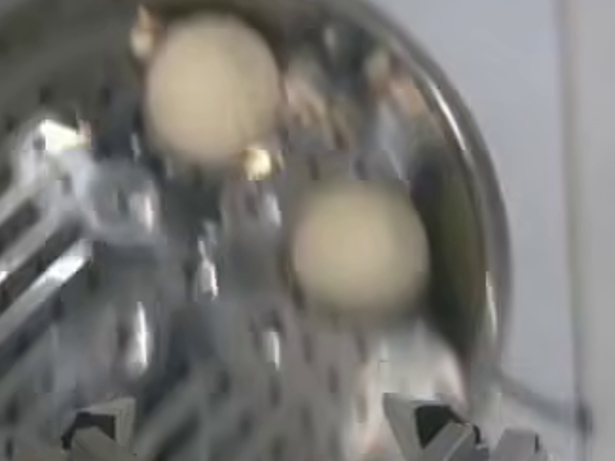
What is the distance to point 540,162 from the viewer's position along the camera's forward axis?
0.59 meters

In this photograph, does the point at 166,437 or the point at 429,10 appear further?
the point at 429,10

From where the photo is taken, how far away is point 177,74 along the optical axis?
12.31 inches

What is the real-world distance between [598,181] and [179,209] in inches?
15.86

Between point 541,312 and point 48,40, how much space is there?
0.45m

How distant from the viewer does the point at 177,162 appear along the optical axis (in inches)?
13.59

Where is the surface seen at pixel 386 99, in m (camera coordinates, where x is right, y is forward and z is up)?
(0.041, 0.347, 0.069)

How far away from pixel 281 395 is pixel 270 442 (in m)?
0.03

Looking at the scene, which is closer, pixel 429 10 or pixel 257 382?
pixel 257 382

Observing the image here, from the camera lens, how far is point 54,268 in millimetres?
317

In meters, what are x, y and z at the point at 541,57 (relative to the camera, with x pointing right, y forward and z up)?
(0.215, 0.621, 0.159)

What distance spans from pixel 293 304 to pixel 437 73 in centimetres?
14.2

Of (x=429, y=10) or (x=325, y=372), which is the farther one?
(x=429, y=10)

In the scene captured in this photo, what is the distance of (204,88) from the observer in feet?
1.02

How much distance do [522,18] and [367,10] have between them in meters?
0.35

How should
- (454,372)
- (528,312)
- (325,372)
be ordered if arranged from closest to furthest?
(454,372) → (325,372) → (528,312)

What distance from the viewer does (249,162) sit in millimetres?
356

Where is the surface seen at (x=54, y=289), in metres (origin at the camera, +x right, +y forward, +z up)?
(-0.134, 0.315, -0.031)

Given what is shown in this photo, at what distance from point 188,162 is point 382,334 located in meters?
0.14

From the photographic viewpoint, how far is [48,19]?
1.012 feet

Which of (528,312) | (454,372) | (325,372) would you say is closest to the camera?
(454,372)

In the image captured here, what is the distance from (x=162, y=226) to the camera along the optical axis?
0.34 m

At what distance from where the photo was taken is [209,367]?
331 mm
